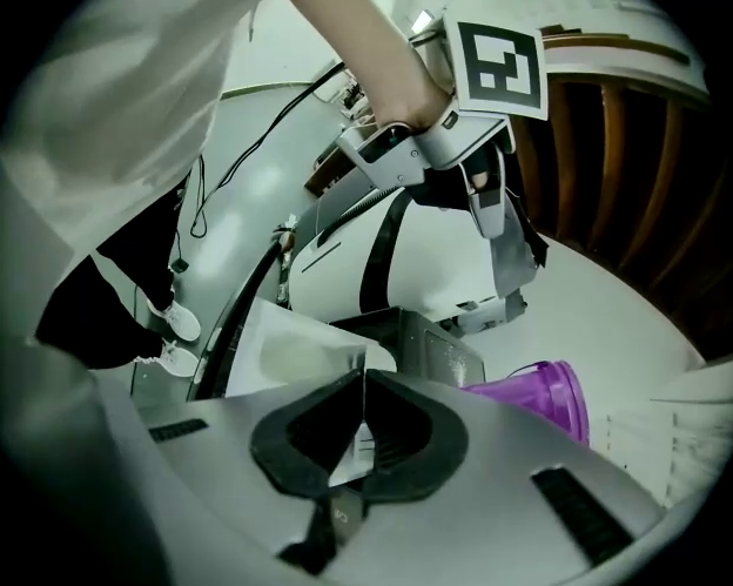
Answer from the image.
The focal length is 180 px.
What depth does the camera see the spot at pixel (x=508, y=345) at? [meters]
Roughly 1.109 meters.
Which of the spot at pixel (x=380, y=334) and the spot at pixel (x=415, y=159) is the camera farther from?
Looks like the spot at pixel (x=380, y=334).
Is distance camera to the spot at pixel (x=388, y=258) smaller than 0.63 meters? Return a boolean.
true
